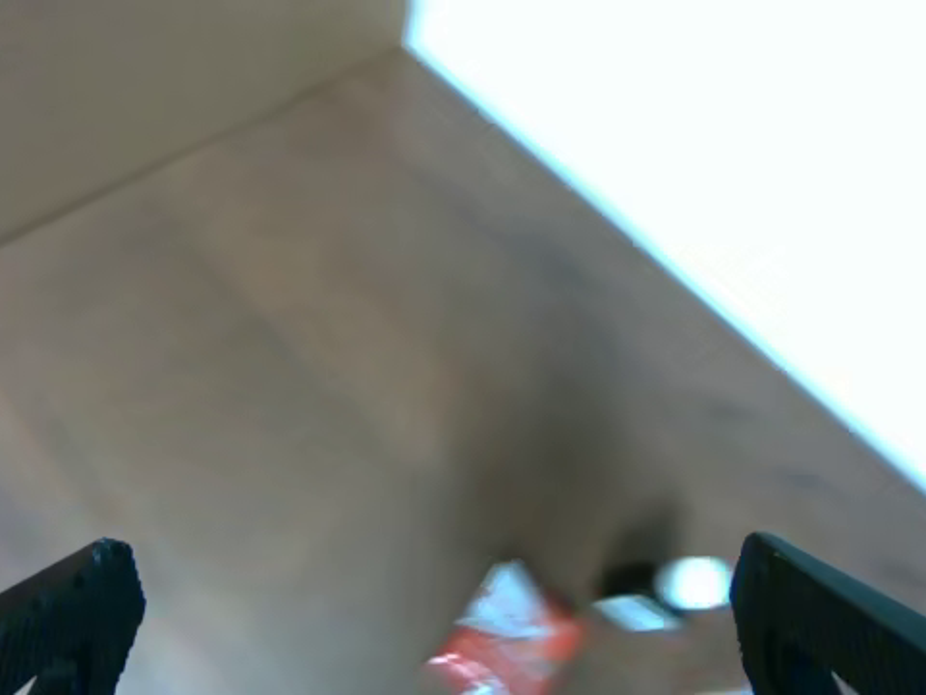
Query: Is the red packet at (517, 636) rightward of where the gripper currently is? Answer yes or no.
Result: yes
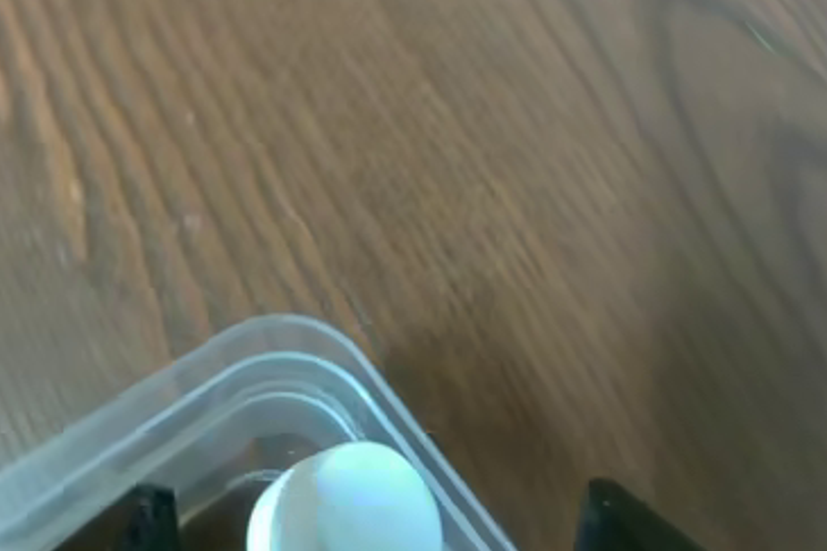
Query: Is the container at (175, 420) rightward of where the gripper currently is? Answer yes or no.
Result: no
